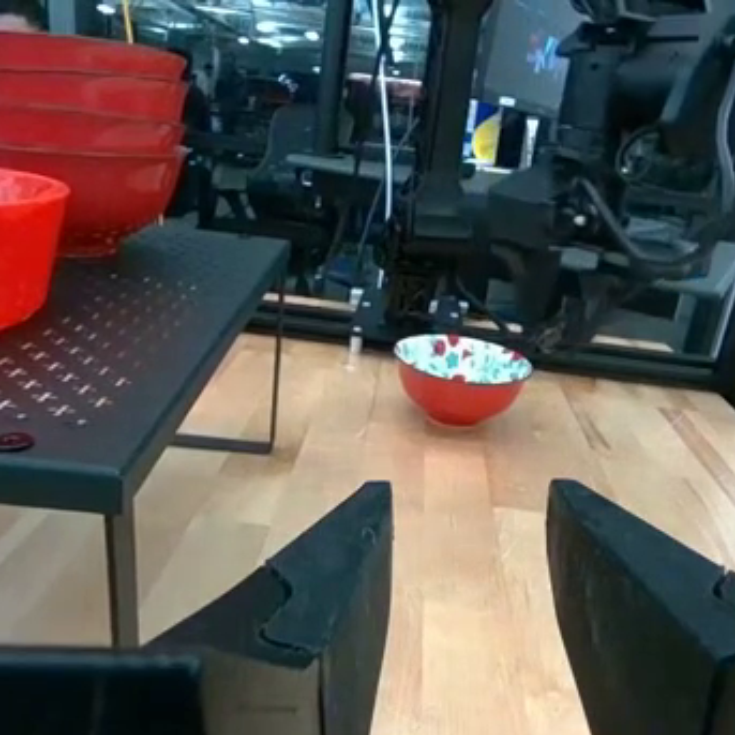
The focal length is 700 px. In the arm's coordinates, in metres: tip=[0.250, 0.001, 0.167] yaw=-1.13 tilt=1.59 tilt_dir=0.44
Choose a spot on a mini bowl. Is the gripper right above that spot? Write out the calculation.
Mini bowl: pixel (121, 95)
Where the gripper would land: below the image
Gap right in the image ≈ -0.153 m
Gap up in the image ≈ 0.260 m
Image right, in the arm's axes = (cos(yaw), sin(yaw)) = (cos(-1.13), sin(-1.13)) = (0.427, -0.904)
Image up, in the arm's axes = (-sin(yaw), cos(yaw)) = (0.904, 0.427)
Move = gap right × image right + gap up × image up = -0.153 × (0.427, -0.904) + 0.260 × (0.904, 0.427) = (0.170, 0.249) m
Target = tip + move = (0.250, 0.001) + (0.170, 0.249) = (0.420, 0.250) m
Distance to move = √(0.170² + 0.249²) = 0.301 m
Lined up (within 0.02 m)? 0.301 ≥ 0.02, so no
